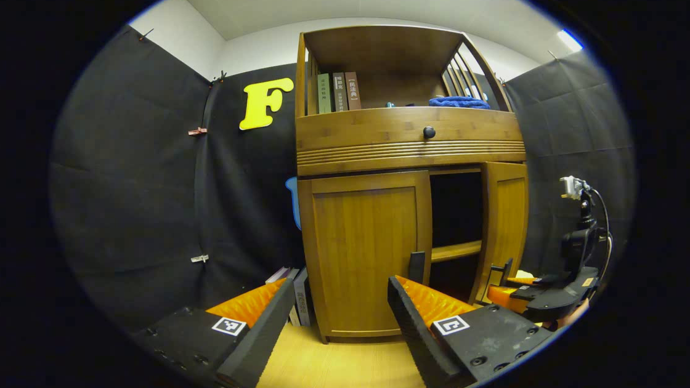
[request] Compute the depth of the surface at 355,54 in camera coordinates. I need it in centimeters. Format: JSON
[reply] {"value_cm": 59.1}
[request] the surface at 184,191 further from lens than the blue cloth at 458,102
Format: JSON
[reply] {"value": true}
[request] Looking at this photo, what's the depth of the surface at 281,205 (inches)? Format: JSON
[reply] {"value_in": 33.0}
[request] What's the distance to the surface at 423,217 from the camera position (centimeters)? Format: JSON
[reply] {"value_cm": 38.5}
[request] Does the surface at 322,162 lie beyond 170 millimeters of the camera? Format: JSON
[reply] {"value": true}
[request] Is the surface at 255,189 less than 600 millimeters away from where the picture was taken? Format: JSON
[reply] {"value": false}
